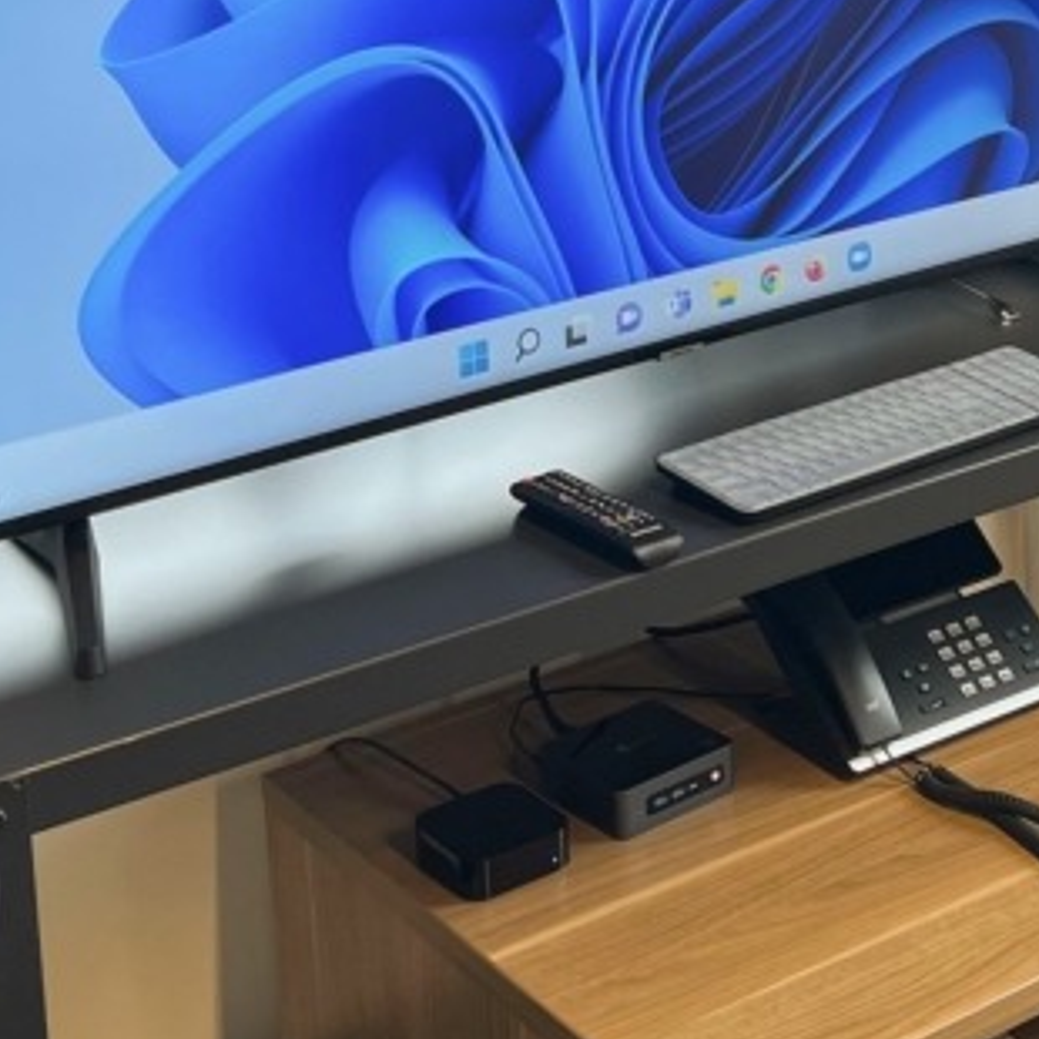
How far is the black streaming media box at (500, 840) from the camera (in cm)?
193.6
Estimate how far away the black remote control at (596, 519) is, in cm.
182.8
